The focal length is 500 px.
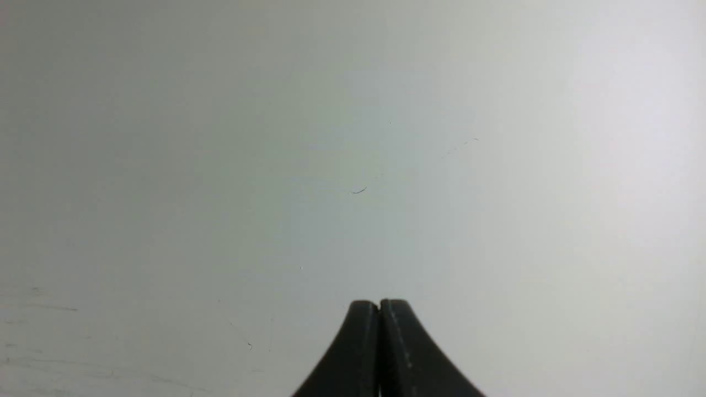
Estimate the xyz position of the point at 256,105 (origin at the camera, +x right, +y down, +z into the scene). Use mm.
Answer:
(-83, -79, 386)

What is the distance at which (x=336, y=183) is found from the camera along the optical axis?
400 mm

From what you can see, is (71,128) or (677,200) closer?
(71,128)

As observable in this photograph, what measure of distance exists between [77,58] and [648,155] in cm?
47.0

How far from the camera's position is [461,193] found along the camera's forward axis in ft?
1.372

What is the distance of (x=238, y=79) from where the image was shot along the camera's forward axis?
0.383 meters

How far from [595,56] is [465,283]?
0.743 ft

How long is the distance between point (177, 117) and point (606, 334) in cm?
40.4

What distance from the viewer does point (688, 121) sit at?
449 mm

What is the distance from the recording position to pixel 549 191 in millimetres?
431

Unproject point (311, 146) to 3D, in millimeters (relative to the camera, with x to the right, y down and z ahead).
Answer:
(-41, -48, 395)

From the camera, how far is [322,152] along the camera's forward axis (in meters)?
0.396

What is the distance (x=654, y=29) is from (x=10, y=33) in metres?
0.519

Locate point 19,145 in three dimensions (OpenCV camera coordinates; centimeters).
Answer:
(-25.3, -4.6, 36.9)

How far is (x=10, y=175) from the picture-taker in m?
0.371

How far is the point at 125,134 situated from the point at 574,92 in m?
0.366

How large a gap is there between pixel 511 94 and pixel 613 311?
212 mm

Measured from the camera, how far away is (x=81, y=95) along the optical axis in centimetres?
36.8

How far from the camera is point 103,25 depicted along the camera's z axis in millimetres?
367
